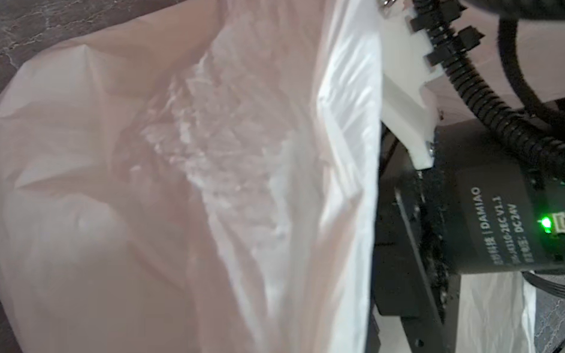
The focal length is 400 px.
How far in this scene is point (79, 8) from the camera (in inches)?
12.45

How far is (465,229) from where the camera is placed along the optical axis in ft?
0.461

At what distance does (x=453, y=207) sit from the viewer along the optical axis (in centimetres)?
14.1

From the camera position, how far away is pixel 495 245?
0.451ft

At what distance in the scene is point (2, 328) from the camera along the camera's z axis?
0.815ft

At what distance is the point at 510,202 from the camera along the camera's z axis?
131 mm

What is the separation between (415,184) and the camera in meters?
0.141

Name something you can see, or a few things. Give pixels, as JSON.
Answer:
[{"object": "film", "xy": [159, 197]}]
